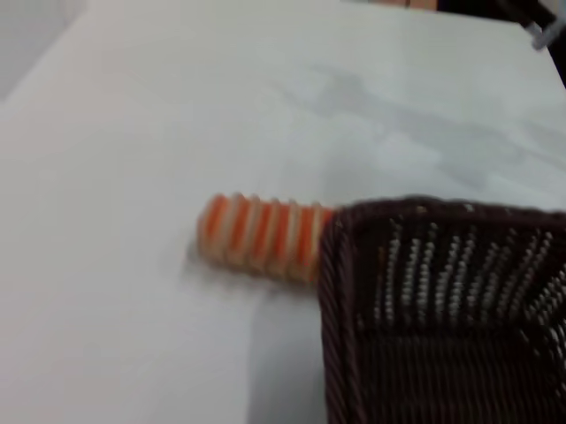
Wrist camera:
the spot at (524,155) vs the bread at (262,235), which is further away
the spot at (524,155)
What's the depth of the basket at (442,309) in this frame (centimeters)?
38.1 centimeters
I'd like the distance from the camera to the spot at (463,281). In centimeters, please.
37.0 centimeters
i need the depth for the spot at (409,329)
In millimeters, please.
379 millimeters
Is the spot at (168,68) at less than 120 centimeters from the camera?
yes
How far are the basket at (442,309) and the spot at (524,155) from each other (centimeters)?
22.3 centimeters
